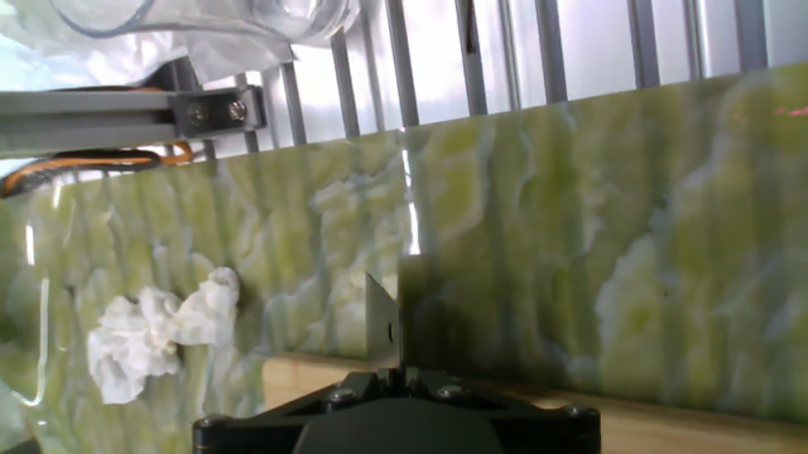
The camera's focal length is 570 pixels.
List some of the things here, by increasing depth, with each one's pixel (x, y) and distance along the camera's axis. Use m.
- wooden board: [626, 428]; 0.262 m
- metal rack: [402, 63]; 0.308 m
- clear plastic bag: [51, 44]; 0.372 m
- crumpled white tissue: [131, 343]; 0.439 m

